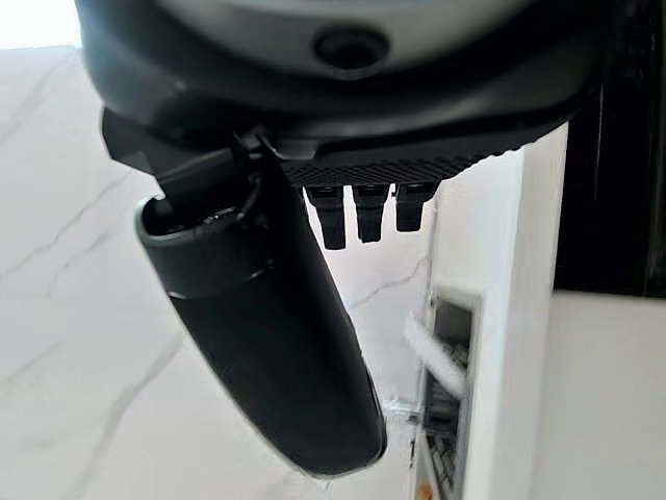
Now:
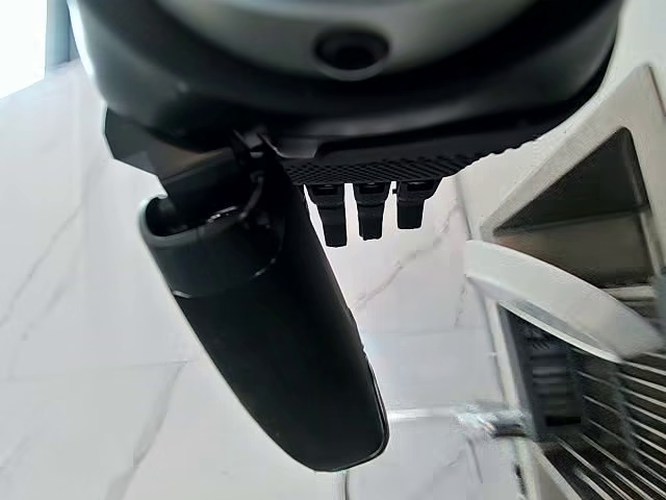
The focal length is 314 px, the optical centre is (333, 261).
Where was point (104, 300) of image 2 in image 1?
[142, 258]
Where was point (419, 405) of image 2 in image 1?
hidden
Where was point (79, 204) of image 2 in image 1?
[134, 175]
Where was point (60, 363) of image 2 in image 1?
[96, 298]
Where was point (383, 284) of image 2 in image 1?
[358, 302]
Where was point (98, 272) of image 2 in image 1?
hidden
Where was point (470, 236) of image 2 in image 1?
[426, 286]
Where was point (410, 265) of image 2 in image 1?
[380, 293]
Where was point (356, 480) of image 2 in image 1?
hidden
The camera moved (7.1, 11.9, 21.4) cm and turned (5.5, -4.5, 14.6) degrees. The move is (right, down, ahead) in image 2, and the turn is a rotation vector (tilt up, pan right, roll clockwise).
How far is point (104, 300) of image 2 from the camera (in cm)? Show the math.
In image 1: (142, 258)
Lens distortion: small
Without the rotation = (142, 258) rotated by (-5.5, 4.5, -14.6) degrees = (181, 331)
Parallax in x = 181 − 104 = 77 px
Pixels from centre = 181 − 333 = -152 px
Depth = (focal length × move right − pixels from centre × move ahead) / parallax = (314 × 7.1 − (-152) × 21.4) / 77 = (2229.4 − (-3252.8)) / 77 = 5482.2 / 77 = 71.2 cm
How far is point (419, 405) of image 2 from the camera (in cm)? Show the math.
In image 1: hidden, so can't triangulate
Depth ≈ 59.4 cm
